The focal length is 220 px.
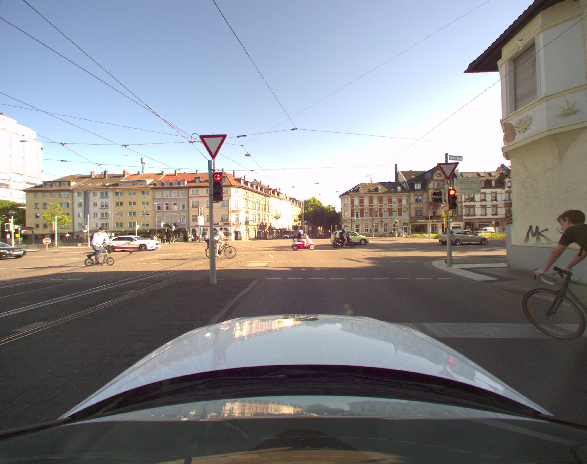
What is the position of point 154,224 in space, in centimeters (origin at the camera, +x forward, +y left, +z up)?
(5839, 3800, 158)

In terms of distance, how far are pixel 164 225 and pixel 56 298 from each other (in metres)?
60.6

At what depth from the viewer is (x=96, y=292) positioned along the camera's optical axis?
5524mm

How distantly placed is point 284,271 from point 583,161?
8.82 meters

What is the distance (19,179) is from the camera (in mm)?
76914

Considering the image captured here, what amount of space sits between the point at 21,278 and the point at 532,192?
17.3 metres

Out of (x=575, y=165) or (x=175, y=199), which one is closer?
(x=575, y=165)

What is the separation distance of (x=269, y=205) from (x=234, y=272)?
227 feet

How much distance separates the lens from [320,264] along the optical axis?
10.00m

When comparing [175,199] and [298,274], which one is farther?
[175,199]

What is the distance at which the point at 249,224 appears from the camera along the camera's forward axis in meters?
62.9

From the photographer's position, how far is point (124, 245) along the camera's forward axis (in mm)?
19446

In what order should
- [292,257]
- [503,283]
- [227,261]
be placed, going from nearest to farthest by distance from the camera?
[503,283] < [227,261] < [292,257]

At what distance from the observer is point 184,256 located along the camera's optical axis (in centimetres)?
1421

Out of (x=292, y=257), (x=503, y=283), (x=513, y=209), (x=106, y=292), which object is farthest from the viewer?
(x=292, y=257)

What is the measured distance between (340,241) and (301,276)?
12.4 metres

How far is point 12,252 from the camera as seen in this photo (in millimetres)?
16513

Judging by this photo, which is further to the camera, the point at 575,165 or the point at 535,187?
the point at 535,187

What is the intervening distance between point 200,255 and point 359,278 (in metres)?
11.7

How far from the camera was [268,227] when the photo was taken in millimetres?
74940

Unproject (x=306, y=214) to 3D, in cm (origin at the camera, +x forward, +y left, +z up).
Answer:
(6774, -287, 494)

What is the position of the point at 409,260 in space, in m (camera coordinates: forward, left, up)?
(11.14, -5.69, -1.47)

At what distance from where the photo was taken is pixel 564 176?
604 centimetres
